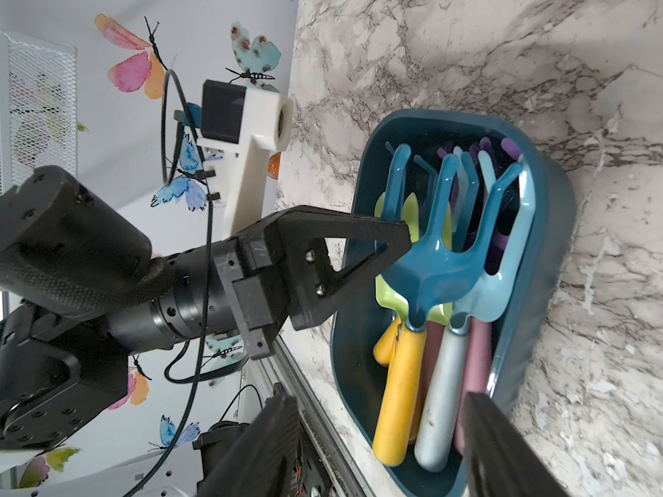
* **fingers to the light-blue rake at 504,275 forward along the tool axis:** 10.6 centimeters
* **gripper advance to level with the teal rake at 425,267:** 11.0 centimeters
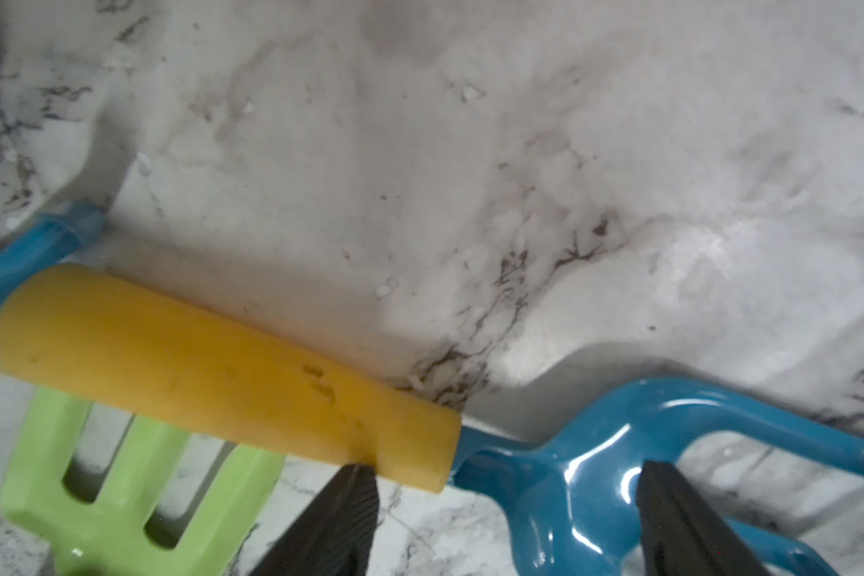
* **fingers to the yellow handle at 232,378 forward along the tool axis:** 1.1 centimeters
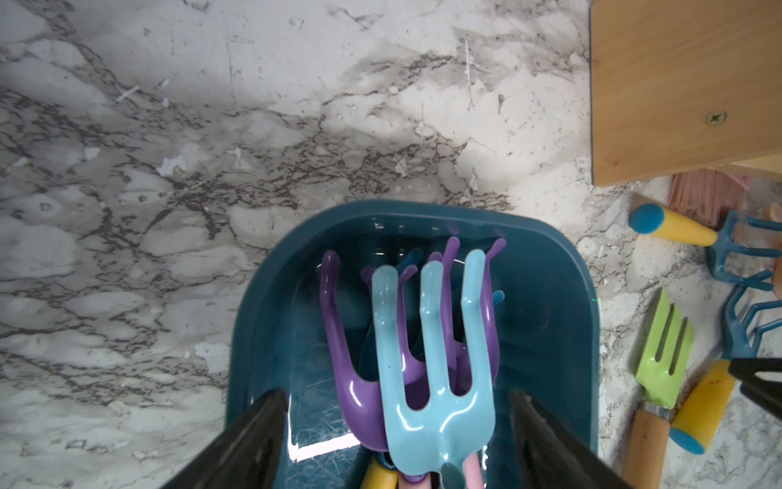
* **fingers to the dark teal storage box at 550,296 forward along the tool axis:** 6.0 centimeters
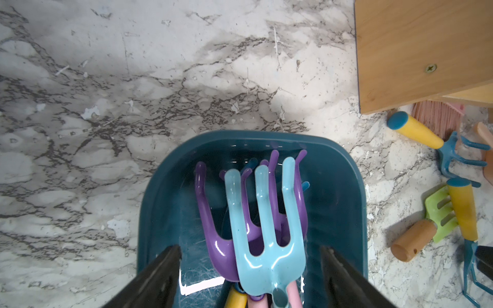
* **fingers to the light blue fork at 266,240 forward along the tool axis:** 1.9 centimeters
